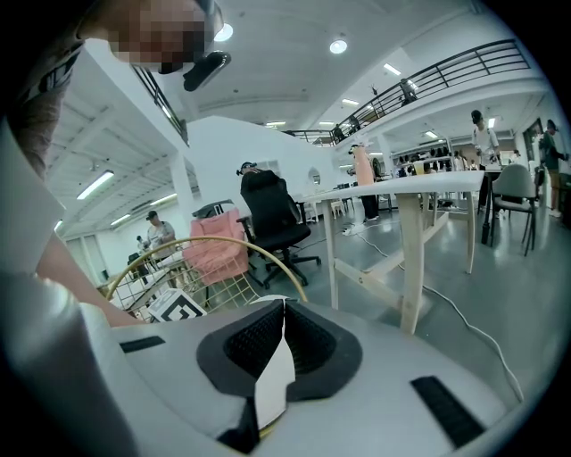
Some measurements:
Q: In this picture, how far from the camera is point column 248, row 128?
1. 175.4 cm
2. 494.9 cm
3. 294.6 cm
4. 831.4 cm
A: 3
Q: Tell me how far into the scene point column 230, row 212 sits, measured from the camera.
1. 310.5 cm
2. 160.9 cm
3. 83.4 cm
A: 2
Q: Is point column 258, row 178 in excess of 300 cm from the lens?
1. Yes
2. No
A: 2
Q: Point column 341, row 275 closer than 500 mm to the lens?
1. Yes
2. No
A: 2
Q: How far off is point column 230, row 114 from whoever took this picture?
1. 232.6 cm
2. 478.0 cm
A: 2
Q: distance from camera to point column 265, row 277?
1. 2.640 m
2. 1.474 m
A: 2
